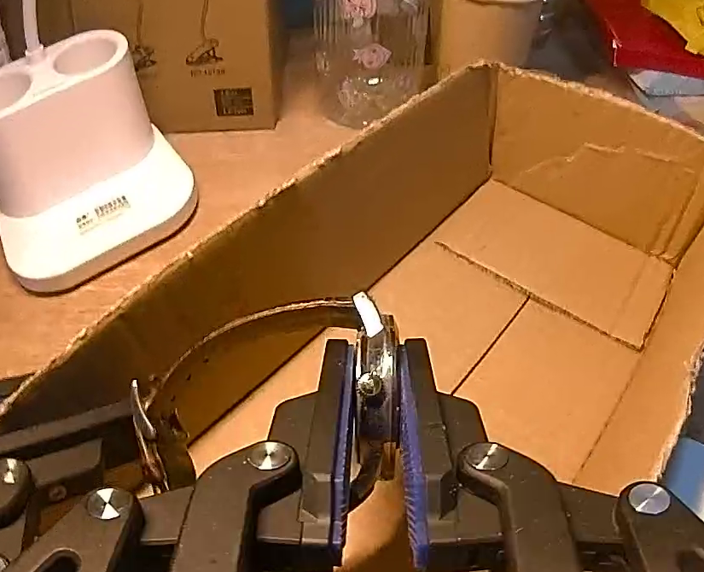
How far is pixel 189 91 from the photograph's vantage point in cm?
26.8

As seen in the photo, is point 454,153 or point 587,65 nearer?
point 454,153

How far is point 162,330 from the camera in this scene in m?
0.143

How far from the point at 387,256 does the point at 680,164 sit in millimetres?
129

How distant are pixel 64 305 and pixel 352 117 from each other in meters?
0.181

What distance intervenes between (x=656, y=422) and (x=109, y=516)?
12.1 cm

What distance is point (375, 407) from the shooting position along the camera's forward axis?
0.110 m

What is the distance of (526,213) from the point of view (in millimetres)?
240

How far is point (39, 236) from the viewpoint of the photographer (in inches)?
8.65

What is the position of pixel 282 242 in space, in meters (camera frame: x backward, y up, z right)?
(-0.165, 0.013, -0.022)

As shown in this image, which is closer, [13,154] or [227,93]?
[13,154]

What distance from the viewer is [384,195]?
7.71 inches

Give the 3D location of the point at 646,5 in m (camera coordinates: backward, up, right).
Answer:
(-0.325, 0.214, 0.233)

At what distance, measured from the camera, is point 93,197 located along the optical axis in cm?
23.6

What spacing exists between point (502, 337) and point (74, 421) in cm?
15.2

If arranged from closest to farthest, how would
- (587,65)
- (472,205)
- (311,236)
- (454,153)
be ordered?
(311,236) → (454,153) → (472,205) → (587,65)

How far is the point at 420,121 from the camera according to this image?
0.631ft

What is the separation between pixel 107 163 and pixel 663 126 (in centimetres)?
25.6

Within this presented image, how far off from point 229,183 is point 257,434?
137 mm

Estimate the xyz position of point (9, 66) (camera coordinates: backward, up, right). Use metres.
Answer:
(-0.205, 0.102, -0.173)

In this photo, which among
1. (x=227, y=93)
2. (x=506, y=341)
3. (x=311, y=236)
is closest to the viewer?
(x=311, y=236)

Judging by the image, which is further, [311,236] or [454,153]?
[454,153]

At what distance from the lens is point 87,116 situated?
21.5cm
